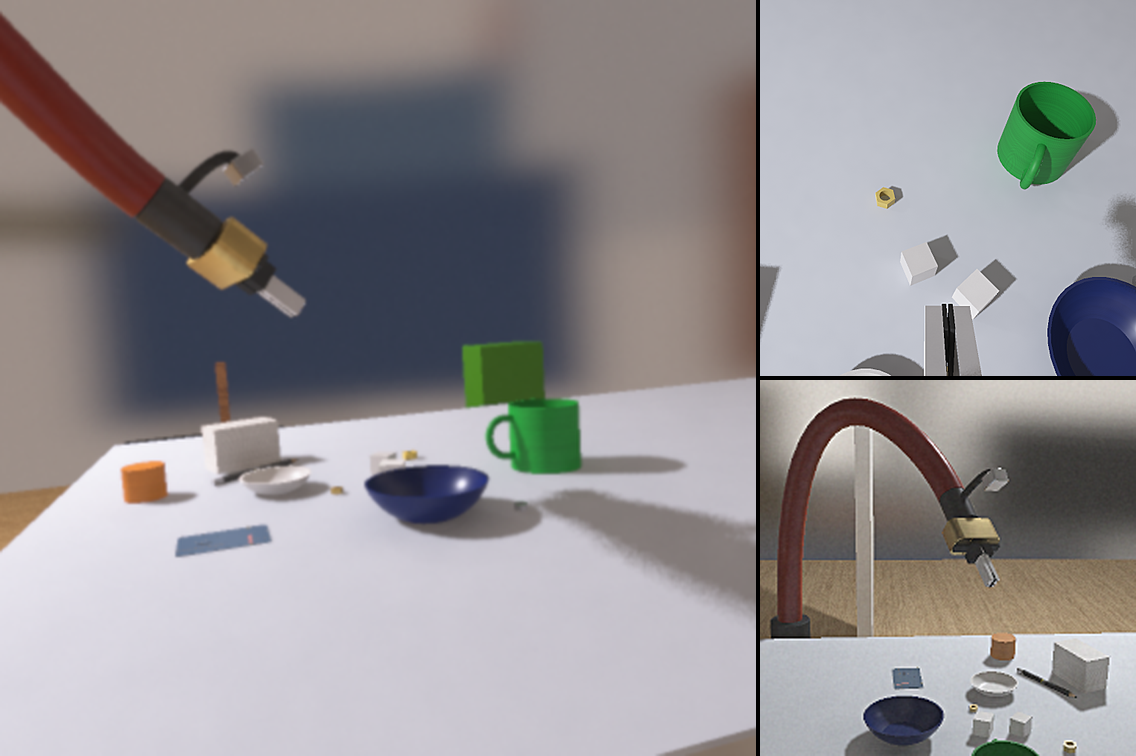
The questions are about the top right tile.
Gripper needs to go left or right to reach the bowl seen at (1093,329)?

right

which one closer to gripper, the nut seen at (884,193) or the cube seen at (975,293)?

cube

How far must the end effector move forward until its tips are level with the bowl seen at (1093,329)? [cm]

18.1

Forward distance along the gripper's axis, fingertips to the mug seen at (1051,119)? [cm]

35.7

